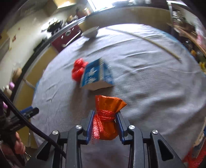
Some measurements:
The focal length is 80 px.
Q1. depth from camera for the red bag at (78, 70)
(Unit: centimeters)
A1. It's roughly 20.1cm from the lens.

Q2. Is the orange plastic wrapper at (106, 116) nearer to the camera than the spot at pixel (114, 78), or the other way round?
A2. The orange plastic wrapper at (106, 116) sits closer.

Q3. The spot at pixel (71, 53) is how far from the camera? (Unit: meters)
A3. Approximately 0.414m.

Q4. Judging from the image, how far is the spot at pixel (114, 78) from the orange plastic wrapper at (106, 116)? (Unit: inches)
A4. 4.4in or so.

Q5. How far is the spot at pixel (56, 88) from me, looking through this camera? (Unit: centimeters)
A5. Depth: 28.2cm.

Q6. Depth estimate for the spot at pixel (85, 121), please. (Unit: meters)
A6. The depth is 0.089m.

